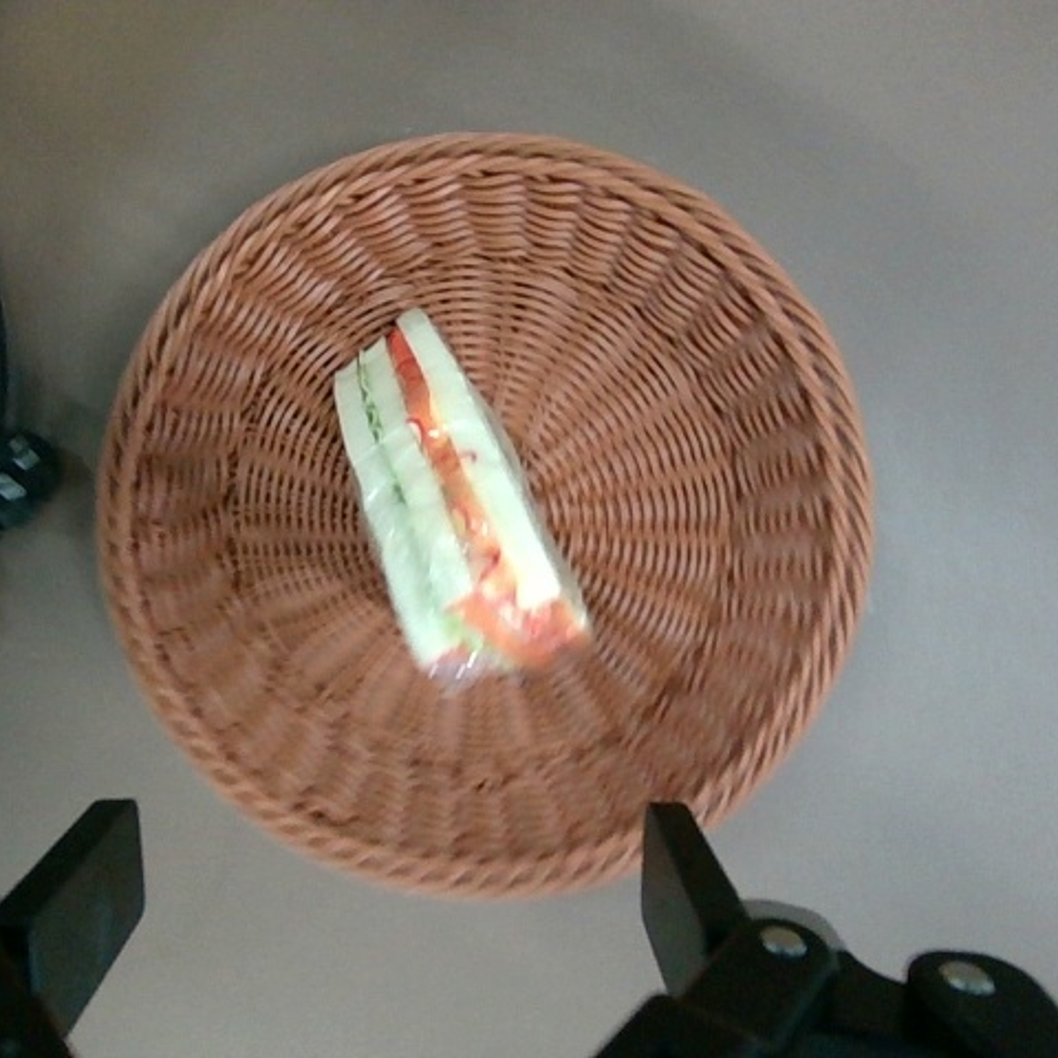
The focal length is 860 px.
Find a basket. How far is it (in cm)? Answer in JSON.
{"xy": [702, 333], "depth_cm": 33.9}
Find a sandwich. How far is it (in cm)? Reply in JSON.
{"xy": [450, 530], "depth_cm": 26.8}
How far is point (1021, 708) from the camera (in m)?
0.380
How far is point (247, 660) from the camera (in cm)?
36.8
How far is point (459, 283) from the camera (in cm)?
35.2
